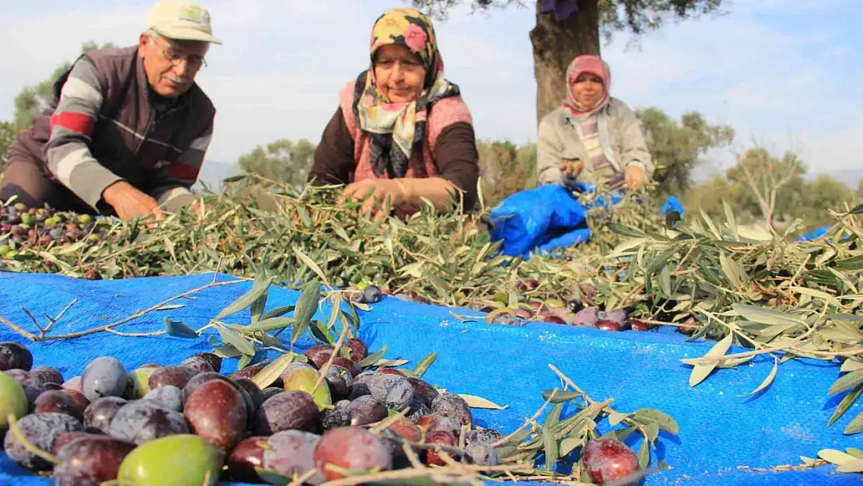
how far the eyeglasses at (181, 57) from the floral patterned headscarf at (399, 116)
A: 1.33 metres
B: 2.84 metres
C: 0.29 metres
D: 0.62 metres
D: 0.62 metres

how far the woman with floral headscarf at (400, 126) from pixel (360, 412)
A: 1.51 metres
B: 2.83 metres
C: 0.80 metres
A: 1.51 metres

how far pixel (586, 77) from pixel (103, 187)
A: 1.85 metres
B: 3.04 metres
A: 1.85 metres

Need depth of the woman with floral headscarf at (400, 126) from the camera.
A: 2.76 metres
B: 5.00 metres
A: 2.76 metres

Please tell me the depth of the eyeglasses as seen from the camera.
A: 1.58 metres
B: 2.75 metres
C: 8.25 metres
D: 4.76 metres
B: 2.75 metres

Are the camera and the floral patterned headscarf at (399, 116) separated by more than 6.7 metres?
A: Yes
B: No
B: No

